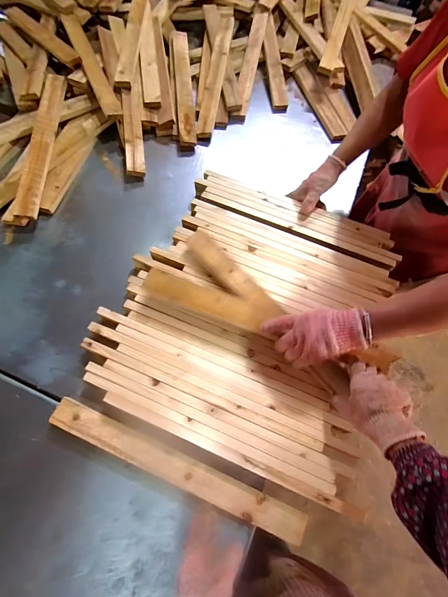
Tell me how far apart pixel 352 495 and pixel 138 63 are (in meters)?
1.608

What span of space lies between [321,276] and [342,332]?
0.627 ft

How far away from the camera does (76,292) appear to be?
690mm

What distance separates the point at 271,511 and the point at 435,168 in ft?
2.119

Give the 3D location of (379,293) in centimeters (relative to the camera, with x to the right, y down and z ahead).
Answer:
(34.6, -1.0, 66.8)

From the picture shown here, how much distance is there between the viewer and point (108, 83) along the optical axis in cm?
86.1

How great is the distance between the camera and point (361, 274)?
666 millimetres

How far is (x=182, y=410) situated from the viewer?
1.803ft

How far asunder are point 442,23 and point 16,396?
1.014m

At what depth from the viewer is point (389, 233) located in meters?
0.716

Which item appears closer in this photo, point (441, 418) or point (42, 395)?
point (42, 395)

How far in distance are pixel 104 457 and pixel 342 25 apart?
4.556 feet

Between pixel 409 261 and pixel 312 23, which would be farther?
pixel 312 23

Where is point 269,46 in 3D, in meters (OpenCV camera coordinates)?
(0.149, -0.822, 0.980)

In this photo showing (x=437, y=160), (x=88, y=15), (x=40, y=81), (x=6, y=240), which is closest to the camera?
(x=437, y=160)

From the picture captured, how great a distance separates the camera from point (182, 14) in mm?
1021

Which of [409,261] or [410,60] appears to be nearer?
[410,60]

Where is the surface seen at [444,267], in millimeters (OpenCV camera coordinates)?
(512, -73, 698)

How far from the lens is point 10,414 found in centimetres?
56.5

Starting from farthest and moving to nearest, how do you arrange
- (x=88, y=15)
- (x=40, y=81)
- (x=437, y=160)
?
1. (x=88, y=15)
2. (x=40, y=81)
3. (x=437, y=160)

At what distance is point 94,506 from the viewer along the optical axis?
0.535 metres

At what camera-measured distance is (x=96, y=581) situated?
0.490 meters

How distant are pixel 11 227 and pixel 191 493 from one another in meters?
0.726
